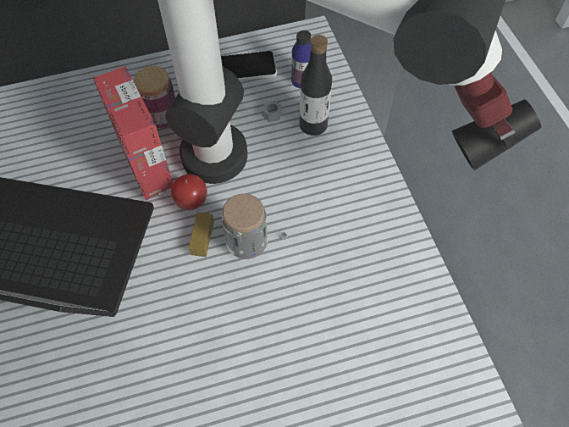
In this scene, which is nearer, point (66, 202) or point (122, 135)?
point (122, 135)

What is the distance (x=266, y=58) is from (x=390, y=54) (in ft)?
3.393

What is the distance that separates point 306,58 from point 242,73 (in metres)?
0.166

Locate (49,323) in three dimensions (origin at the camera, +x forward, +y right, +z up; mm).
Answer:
(984, -414, -193)

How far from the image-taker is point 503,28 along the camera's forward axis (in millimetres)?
1136

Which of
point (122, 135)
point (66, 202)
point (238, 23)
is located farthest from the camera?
point (238, 23)

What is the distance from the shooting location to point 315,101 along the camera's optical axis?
109.9 centimetres

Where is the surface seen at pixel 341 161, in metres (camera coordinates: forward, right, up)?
(1.158, 0.115, 0.106)

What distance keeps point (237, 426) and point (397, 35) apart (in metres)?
0.629

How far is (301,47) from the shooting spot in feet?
3.824

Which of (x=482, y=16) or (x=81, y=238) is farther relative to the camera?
(x=81, y=238)

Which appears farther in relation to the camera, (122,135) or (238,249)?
(238,249)

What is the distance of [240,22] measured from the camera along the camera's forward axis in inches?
60.51

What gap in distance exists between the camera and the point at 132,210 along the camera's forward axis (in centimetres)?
108.6

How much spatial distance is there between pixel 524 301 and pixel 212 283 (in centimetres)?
72.8

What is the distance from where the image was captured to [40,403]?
0.915 meters

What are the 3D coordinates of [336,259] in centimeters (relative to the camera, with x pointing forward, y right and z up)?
(104.7, 9.5, -8.5)

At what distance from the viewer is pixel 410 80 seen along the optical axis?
5.252 feet

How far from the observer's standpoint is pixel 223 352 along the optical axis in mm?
959

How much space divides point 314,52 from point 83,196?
52.2cm

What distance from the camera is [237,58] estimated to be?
1.294 m

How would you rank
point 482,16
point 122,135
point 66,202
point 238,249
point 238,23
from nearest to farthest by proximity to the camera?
point 482,16 → point 122,135 → point 238,249 → point 66,202 → point 238,23

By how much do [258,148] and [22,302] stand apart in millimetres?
566
